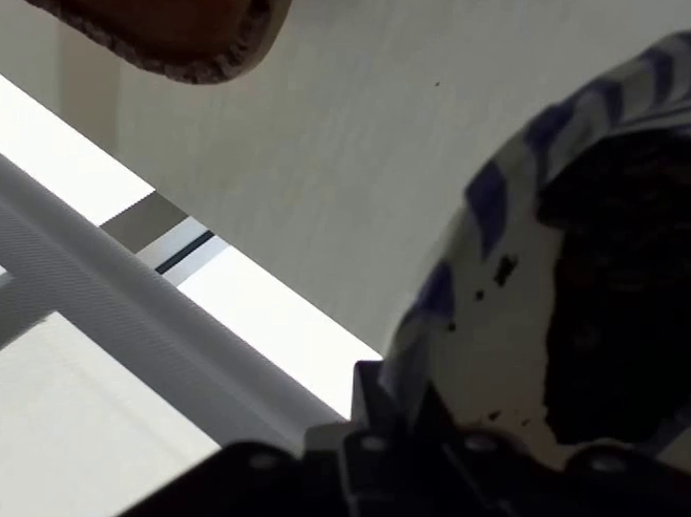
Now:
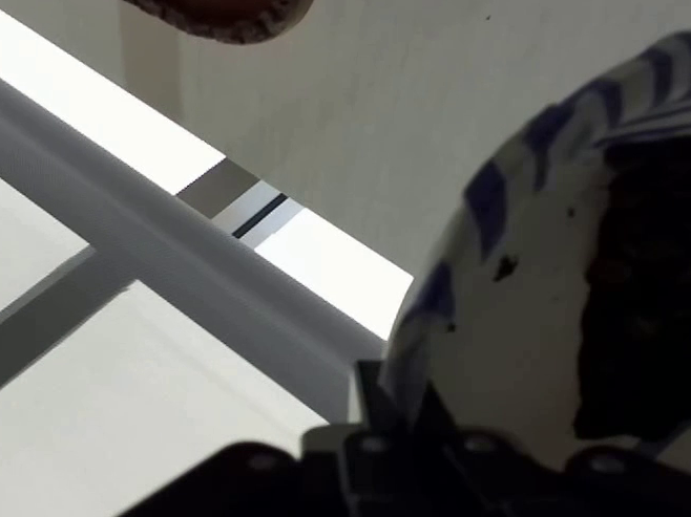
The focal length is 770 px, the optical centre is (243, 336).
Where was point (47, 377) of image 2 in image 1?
out of view
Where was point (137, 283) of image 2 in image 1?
[54, 314]
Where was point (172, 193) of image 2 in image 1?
[96, 224]
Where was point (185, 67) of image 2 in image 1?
[124, 99]
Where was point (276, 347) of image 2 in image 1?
[197, 388]
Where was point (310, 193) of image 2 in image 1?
[244, 233]
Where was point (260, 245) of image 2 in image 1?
[182, 284]
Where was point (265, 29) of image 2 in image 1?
[220, 72]
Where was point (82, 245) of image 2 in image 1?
out of view
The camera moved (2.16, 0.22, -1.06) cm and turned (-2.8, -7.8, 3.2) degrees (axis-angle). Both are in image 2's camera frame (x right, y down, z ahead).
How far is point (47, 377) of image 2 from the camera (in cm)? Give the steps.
Match in image 1: out of view, so can't triangulate
Depth by eye ≈ 57.9 cm
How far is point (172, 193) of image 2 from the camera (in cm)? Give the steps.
Match in image 1: (96, 224)
Lens distortion: small
With the camera's turn undone = (96, 224) rotated by (2.8, 7.8, -3.2) degrees = (195, 193)
Shift in x = 195 - 172 = 23 px
Pixels from centre = 195 - 243 = -48 px
Depth = (focal length * move right - pixels from centre * move ahead) / shift = (770 * 2.16 - (-48) * (-1.06)) / 23 = (1663.2 - 50.88) / 23 = 1612.32 / 23 = 70.1 cm
